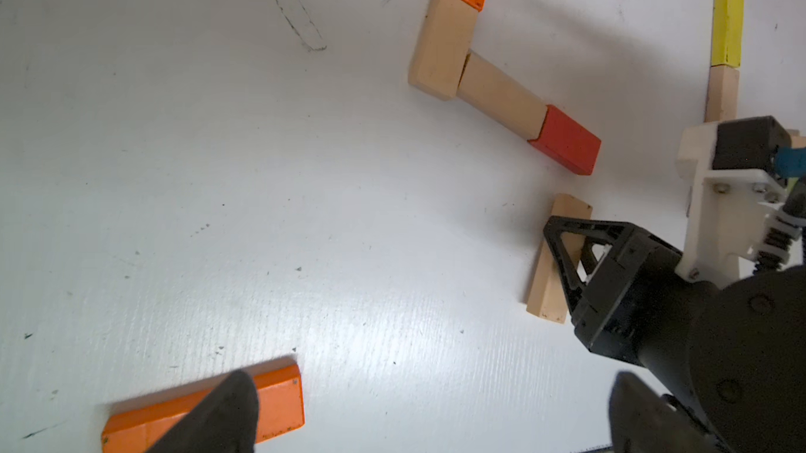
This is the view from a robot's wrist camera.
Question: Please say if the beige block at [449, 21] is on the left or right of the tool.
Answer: Right

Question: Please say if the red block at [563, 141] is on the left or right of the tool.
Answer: Right

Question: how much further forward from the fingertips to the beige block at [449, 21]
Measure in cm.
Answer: 20.1 cm

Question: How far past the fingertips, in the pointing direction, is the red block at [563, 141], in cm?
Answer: 21.0 cm

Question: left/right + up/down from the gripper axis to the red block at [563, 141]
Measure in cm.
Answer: 9.8 cm right, then 2.7 cm down

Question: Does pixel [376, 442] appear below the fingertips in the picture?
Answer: Yes

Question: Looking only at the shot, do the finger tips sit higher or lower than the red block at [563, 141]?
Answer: Lower

